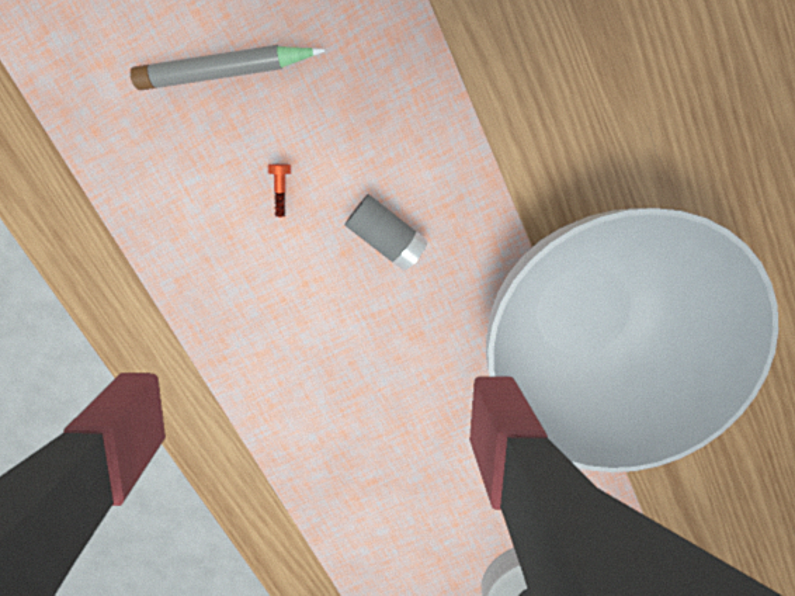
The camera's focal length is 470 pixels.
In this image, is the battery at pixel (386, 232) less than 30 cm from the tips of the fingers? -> yes
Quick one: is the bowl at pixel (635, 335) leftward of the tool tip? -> no
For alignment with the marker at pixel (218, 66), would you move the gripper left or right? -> left
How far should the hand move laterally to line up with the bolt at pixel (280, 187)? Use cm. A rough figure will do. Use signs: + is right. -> -5
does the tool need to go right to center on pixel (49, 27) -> no
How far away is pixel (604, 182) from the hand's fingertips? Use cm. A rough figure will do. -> 29
